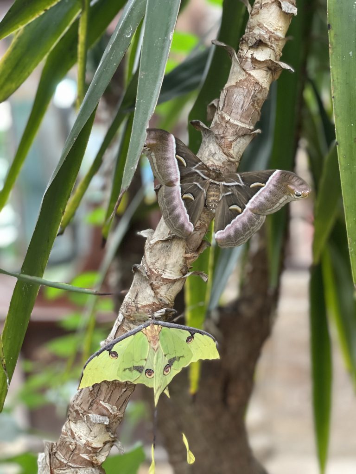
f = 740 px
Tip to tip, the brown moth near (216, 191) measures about 108 mm.
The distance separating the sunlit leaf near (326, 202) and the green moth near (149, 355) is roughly 293 mm.
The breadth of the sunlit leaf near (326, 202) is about 23 mm.
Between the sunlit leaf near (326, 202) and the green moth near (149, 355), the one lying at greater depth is the sunlit leaf.
